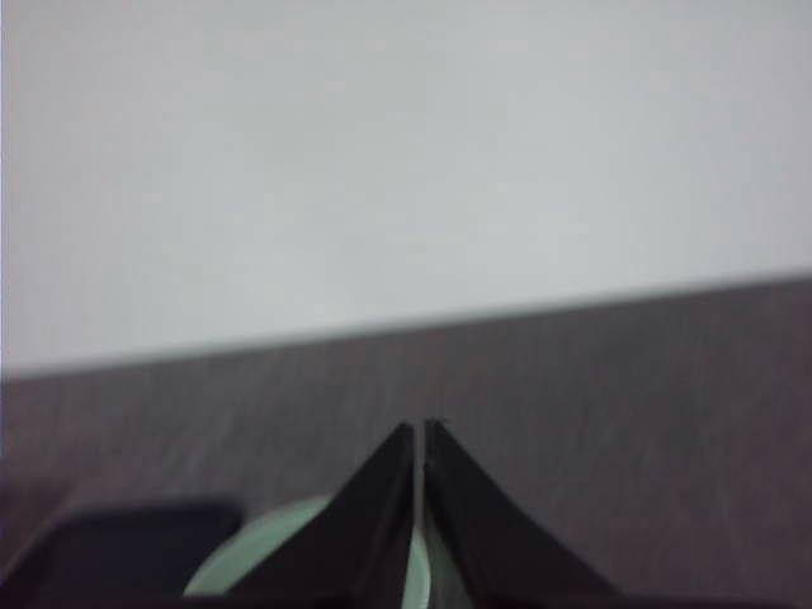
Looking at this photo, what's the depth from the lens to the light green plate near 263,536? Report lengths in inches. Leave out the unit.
14.0
